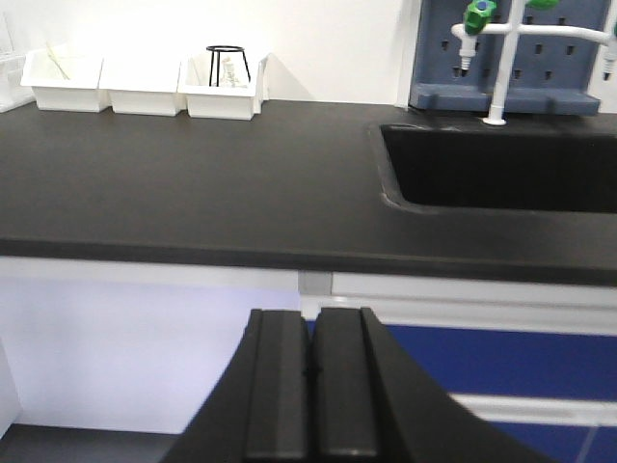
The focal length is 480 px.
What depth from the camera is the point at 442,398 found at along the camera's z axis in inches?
3.35

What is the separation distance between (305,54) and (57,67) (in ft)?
1.779

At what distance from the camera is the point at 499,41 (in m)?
1.066

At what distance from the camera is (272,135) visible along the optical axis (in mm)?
891

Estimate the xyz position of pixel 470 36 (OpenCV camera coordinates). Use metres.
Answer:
(0.272, -0.299, 0.803)

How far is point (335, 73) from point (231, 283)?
0.763 m

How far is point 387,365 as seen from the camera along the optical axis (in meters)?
0.096

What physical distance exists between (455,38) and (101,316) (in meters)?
1.012

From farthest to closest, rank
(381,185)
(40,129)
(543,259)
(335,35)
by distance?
(335,35), (40,129), (381,185), (543,259)

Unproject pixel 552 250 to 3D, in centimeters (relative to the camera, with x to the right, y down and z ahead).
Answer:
(26.6, 3.8, 52.3)

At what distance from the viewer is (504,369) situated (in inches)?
23.14

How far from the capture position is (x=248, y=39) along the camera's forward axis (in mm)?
1128

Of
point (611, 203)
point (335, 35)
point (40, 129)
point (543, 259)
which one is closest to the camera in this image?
point (543, 259)

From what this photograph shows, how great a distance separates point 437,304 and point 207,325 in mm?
606

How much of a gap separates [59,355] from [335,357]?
121.7cm

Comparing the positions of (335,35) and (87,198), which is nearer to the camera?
(87,198)

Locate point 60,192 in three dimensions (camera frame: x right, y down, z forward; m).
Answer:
(-0.318, -0.030, 0.620)

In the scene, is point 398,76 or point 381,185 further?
point 398,76

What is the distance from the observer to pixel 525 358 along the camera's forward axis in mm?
578

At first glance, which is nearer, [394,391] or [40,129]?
[394,391]

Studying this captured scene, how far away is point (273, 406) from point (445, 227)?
19.99 inches

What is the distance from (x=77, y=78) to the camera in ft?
3.408

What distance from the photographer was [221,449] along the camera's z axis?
75mm
